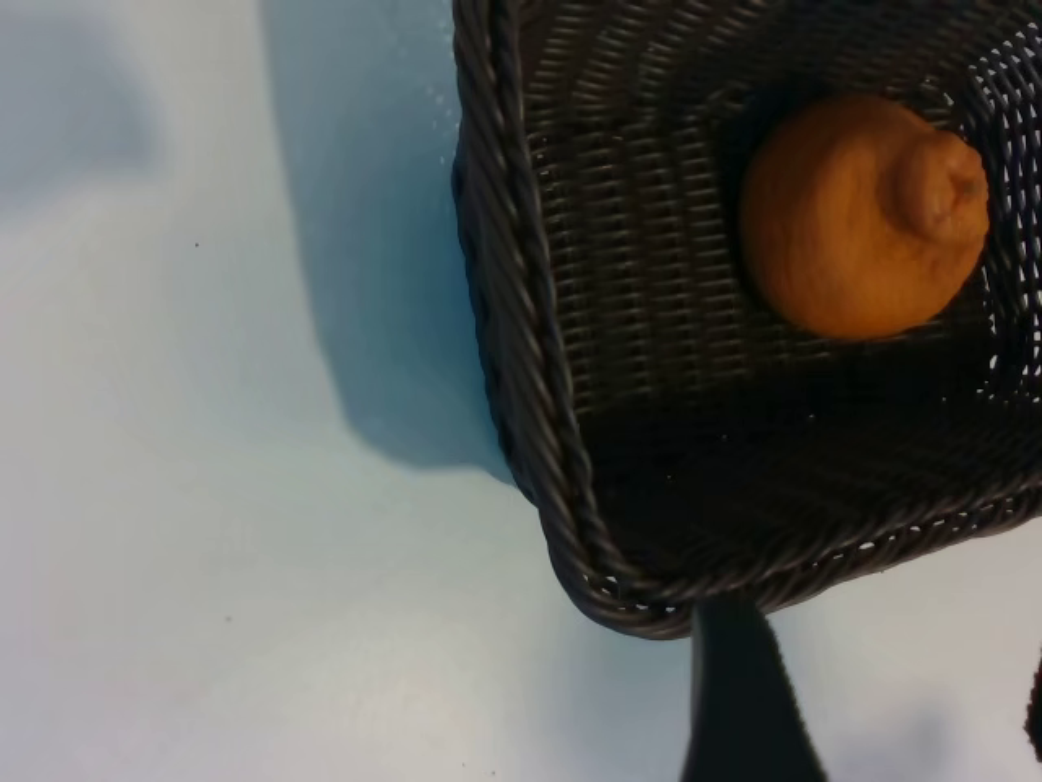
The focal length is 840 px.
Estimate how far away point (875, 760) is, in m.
0.25
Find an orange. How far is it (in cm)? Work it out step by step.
Pixel: (863, 212)
Endpoints: (752, 161), (965, 281)
Size in pixels = sqrt((965 - 752)^2 + (281 - 161)^2) = 244 px
True size: about 5.7 cm
Depth = focal length * true size / size in pixels = 840 * 5.7 / 244 = 19.6 cm
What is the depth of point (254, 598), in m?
0.18
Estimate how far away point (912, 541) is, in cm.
18.0
